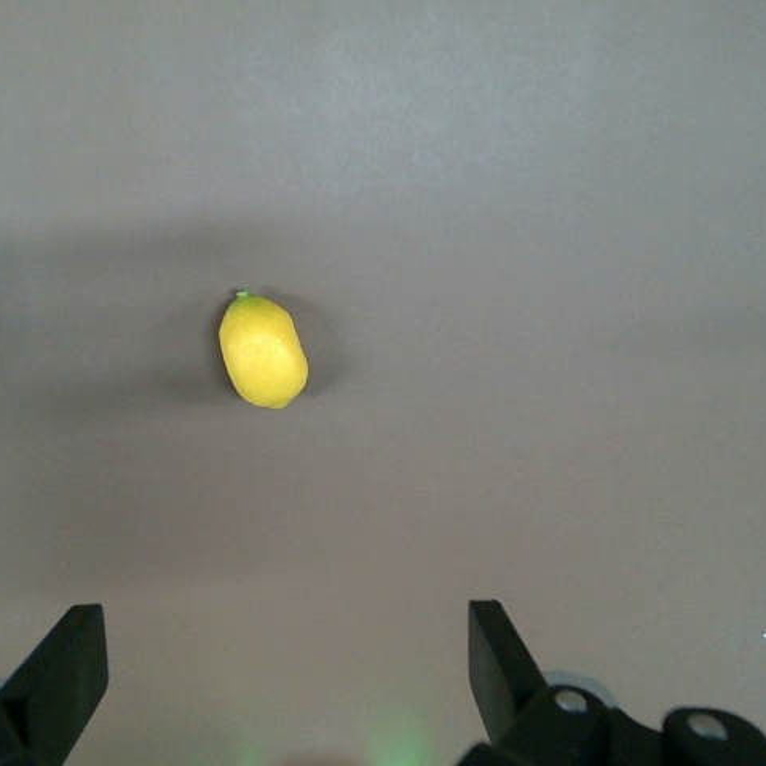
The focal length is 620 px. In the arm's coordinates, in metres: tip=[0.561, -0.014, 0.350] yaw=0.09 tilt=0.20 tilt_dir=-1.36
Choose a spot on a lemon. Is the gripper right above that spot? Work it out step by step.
Lemon: pixel (264, 355)
Where the gripper would land: (298, 332)
Gap right in the image ≈ -0.025 m
Gap up in the image ≈ -0.010 m
Image right, in the arm's axes = (cos(yaw), sin(yaw)) = (cos(0.09), sin(0.09)) = (0.996, 0.090)
Image up, in the arm's axes = (-sin(yaw), cos(yaw)) = (-0.090, 0.996)
Move = gap right · image right + gap up · image up = -0.025 · (0.996, 0.090) + (-0.010) · (-0.090, 0.996) = (-0.024, -0.012) m
New position = tip + move = (0.561, -0.014) + (-0.024, -0.012) = (0.537, -0.026) m
Length of the move = √((-0.024)² + (-0.012)²) = 0.027 m
Lined up (within 0.02 m)? 0.027 ≥ 0.02, so no
